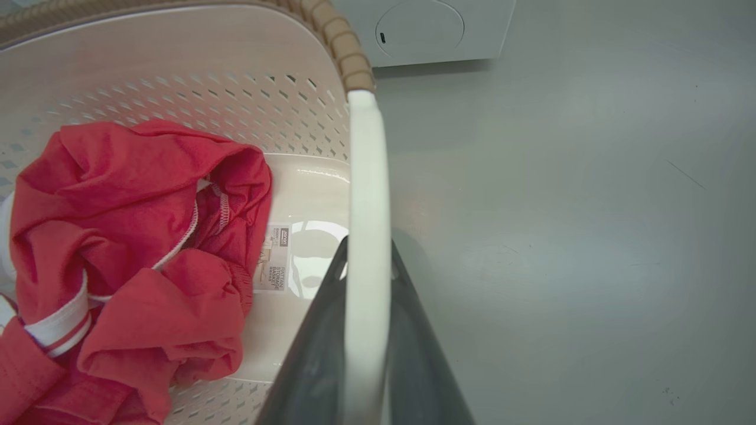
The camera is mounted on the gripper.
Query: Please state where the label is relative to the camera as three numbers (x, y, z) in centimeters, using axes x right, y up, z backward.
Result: [-7.7, -2.8, -21.0]
